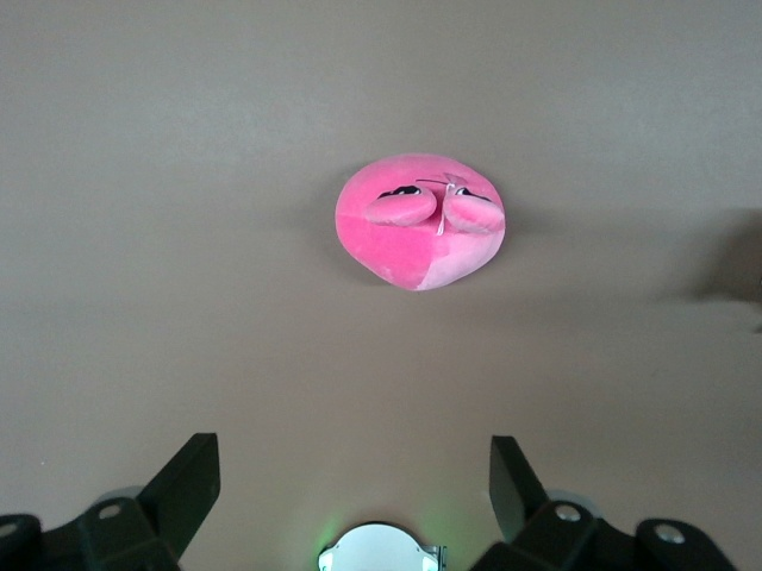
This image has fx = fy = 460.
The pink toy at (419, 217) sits 258 mm from the gripper's fingertips.
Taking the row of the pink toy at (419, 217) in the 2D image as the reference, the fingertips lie below it.
